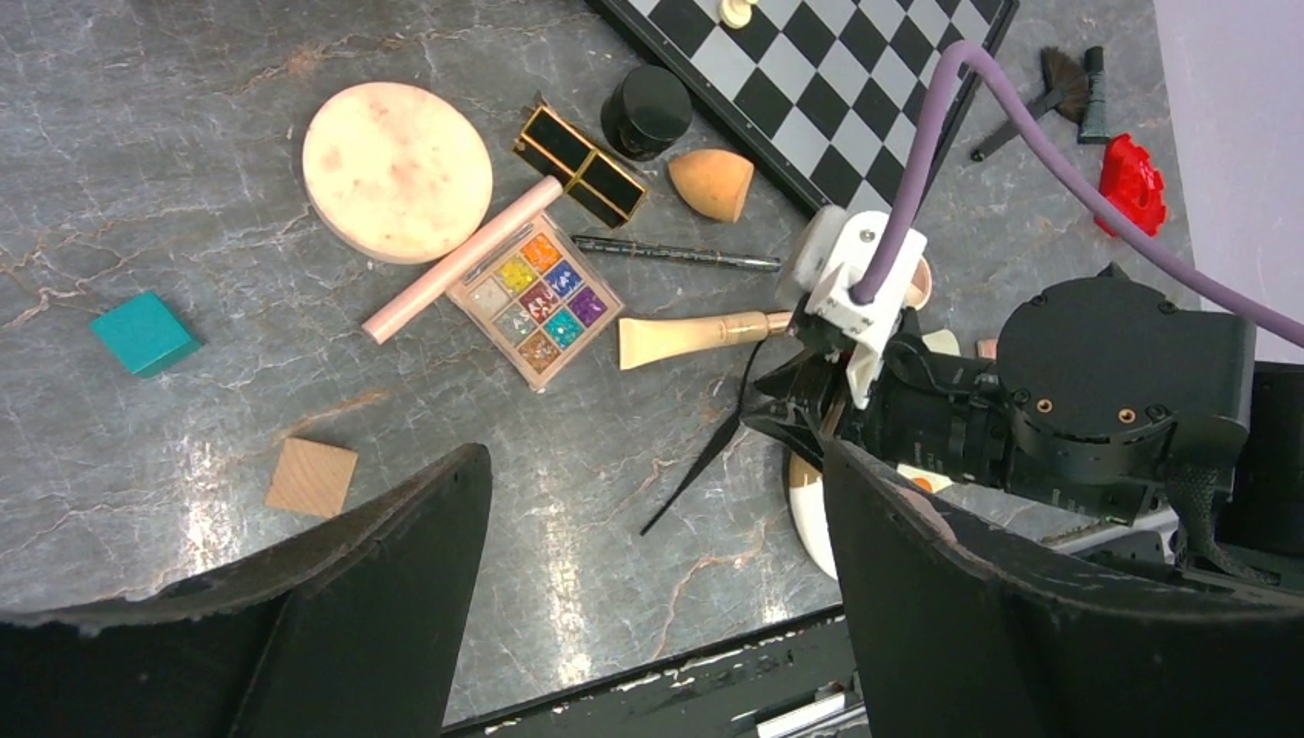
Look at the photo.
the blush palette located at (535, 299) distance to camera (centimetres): 35.9
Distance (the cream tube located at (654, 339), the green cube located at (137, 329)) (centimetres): 23.8
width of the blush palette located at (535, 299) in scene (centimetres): 6.9
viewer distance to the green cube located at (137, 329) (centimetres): 26.4
